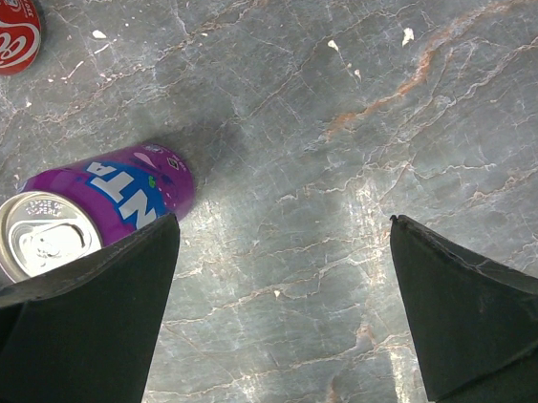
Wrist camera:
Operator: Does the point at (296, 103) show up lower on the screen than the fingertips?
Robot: No.
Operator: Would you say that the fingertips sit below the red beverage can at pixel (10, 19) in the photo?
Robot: Yes.
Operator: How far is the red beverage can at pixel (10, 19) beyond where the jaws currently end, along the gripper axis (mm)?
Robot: Looks like 141 millimeters.
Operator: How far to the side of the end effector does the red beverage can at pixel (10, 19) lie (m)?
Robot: Close to 0.167 meters to the left.
